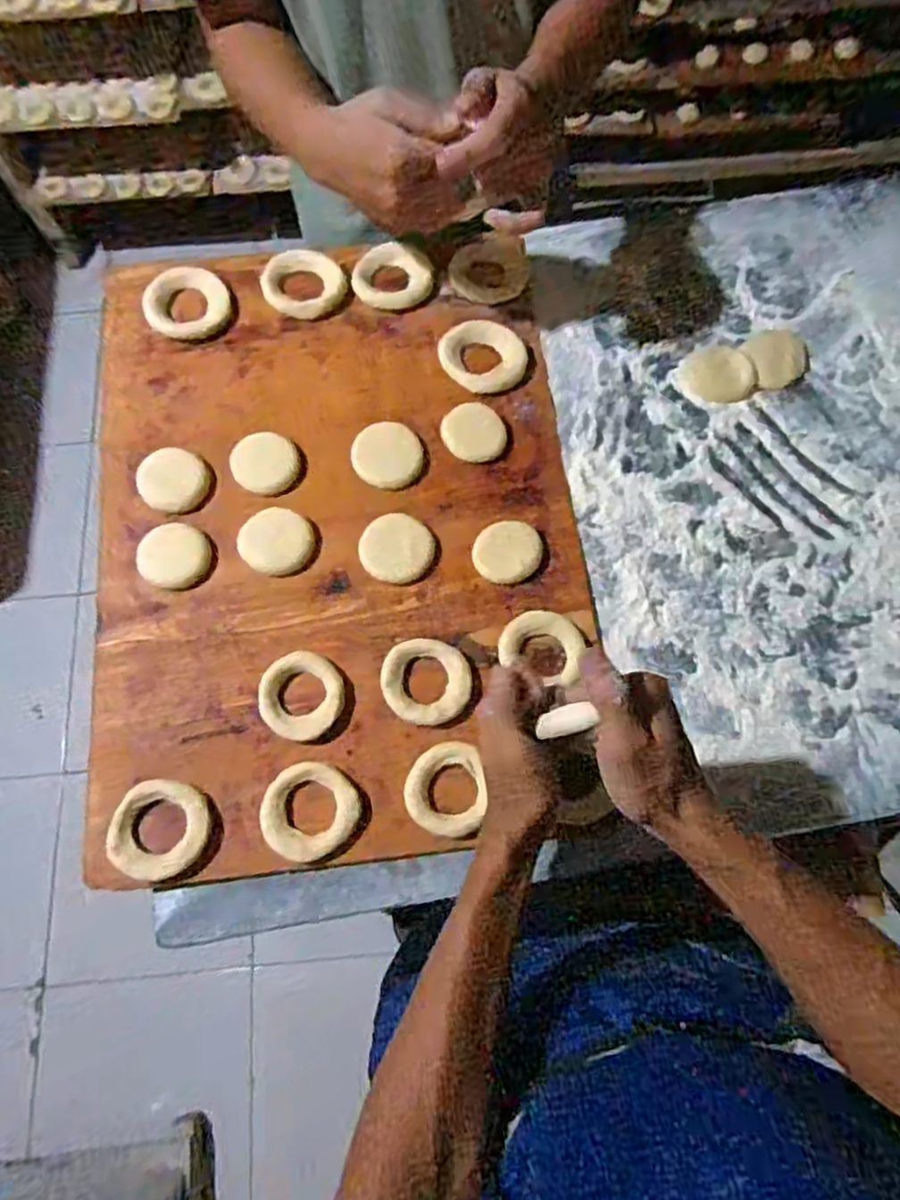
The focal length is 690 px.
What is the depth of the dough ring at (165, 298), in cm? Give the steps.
Endpoints: (141, 305), (233, 305)
True size ≈ 8.9 cm
Size in pixels = 233 − 141 = 92 px
Depth = focal length × true size ÷ size in pixels = 690 × 8.9 ÷ 92 = 66.8 cm
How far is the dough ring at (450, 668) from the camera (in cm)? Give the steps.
Endpoints: (380, 682), (473, 682)
True size ≈ 7.5 cm
Size in pixels = 473 − 380 = 93 px
Depth = focal length × true size ÷ size in pixels = 690 × 7.5 ÷ 93 = 55.6 cm
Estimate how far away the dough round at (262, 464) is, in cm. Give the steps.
Endpoints: (228, 464), (304, 464)
True size ≈ 6.7 cm
Size in pixels = 304 − 228 = 76 px
Depth = focal length × true size ÷ size in pixels = 690 × 6.7 ÷ 76 = 60.8 cm
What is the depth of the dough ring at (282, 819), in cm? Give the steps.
Endpoints: (258, 813), (362, 813)
True size ≈ 7.9 cm
Size in pixels = 362 − 258 = 104 px
Depth = focal length × true size ÷ size in pixels = 690 × 7.9 ÷ 104 = 52.4 cm
